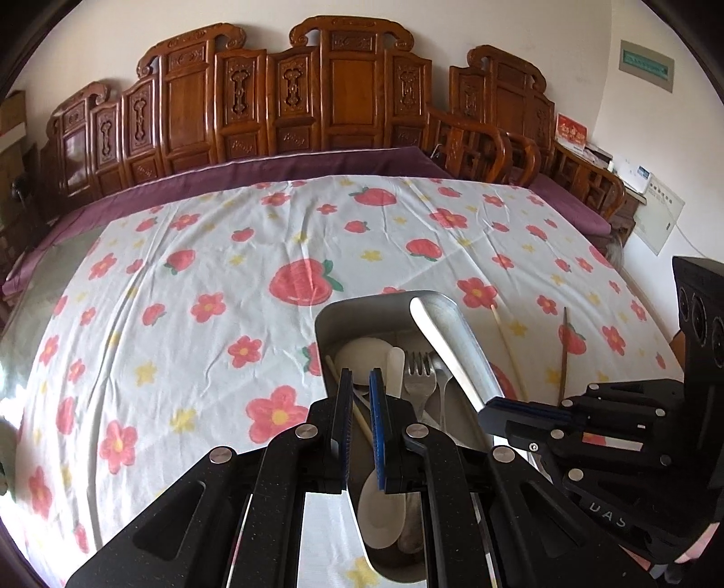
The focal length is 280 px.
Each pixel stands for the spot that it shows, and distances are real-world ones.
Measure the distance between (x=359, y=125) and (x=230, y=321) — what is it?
41.43 inches

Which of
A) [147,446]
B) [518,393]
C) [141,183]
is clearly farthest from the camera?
[141,183]

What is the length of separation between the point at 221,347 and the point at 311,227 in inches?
8.75

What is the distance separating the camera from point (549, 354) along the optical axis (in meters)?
0.263

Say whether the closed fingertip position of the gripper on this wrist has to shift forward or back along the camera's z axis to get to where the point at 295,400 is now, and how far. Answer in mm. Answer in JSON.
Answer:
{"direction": "forward", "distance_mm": 88}

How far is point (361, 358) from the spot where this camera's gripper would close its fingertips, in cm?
10.1

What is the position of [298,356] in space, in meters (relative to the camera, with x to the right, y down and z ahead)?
(-0.058, 0.044, 0.249)

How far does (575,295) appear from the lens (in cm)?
33.8

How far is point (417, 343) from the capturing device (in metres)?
0.263

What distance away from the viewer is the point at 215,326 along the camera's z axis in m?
0.263

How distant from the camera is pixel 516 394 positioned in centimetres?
23.0

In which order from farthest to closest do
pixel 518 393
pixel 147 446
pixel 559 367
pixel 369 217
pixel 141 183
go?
pixel 141 183, pixel 369 217, pixel 559 367, pixel 518 393, pixel 147 446

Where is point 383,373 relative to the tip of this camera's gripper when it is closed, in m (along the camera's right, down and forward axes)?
(0.018, 0.019, 0.091)

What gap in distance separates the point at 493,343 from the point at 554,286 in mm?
179

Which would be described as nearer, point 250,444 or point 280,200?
point 250,444

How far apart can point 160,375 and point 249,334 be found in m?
0.105

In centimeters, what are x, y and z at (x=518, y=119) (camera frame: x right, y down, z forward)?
(81.1, -97.7, 102.2)

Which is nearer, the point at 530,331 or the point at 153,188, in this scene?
the point at 530,331

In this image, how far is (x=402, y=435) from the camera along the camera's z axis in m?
0.079

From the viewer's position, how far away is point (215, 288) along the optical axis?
0.982 feet

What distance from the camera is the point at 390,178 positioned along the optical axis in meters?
0.538

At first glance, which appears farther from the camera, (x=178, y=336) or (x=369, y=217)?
(x=369, y=217)

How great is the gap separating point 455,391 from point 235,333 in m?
0.218

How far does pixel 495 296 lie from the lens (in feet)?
1.044

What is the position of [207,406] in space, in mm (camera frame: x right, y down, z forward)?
(-134, 86, 205)

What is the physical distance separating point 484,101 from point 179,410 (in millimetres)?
1524

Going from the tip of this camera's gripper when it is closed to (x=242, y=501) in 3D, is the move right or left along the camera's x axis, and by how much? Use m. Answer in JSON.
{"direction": "left", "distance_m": 0.035}
